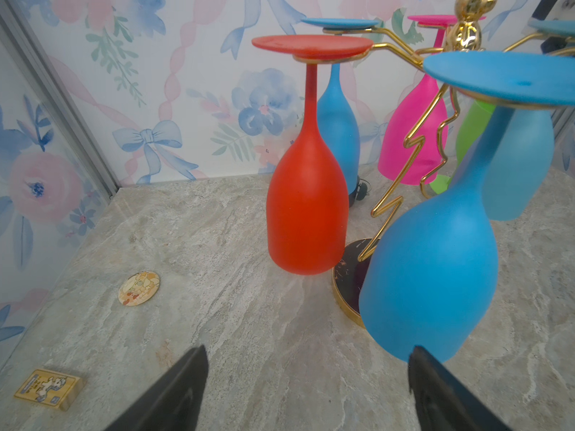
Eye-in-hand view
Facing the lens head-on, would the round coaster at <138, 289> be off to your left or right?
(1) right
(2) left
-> (1)
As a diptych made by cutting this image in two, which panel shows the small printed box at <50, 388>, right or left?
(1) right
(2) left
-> (2)
